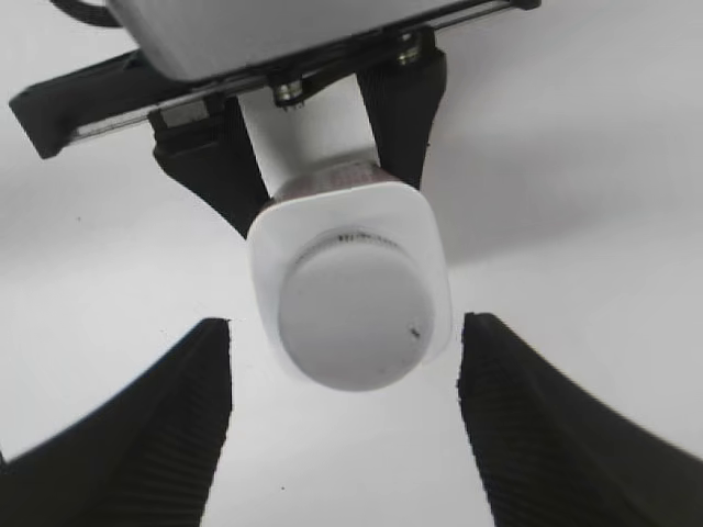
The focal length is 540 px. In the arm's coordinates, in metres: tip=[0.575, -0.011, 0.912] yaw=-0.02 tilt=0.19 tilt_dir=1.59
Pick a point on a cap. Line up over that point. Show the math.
Cap: pixel (352, 313)
Spot straight below the gripper: (348, 338)
Gap right in the image ~ 0.001 m
Gap up in the image ~ 0.006 m
Image right, in the arm's axes = (cos(yaw), sin(yaw)) = (cos(-0.02), sin(-0.02)) = (1.000, -0.020)
Image up, in the arm's axes = (-sin(yaw), cos(yaw)) = (0.020, 1.000)
Move = gap right * image right + gap up * image up = 0.001 * (1.000, -0.020) + 0.006 * (0.020, 1.000) = (0.001, 0.006) m
Target = tip + move = (0.575, -0.011) + (0.001, 0.006) = (0.576, -0.005) m
Length of the move = sqrt(0.001**2 + 0.006**2) = 0.006 m
Lined up before moving (within 0.02 m)? 0.006 < 0.02, so yes
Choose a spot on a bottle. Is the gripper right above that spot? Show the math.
Bottle: pixel (423, 235)
Spot straight below the gripper: (348, 338)
Gap right in the image ~ 0.022 m
Gap up in the image ~ 0.019 m
Image right, in the arm's axes = (cos(yaw), sin(yaw)) = (cos(-0.02), sin(-0.02)) = (1.000, -0.020)
Image up, in the arm's axes = (-sin(yaw), cos(yaw)) = (0.020, 1.000)
Move = gap right * image right + gap up * image up = 0.022 * (1.000, -0.020) + 0.019 * (0.020, 1.000) = (0.022, 0.019) m
Target = tip + move = (0.575, -0.011) + (0.022, 0.019) = (0.597, 0.008) m
Length of the move = sqrt(0.022**2 + 0.019**2) = 0.029 m
Lined up (within 0.02 m)? 0.029 >= 0.02, so no
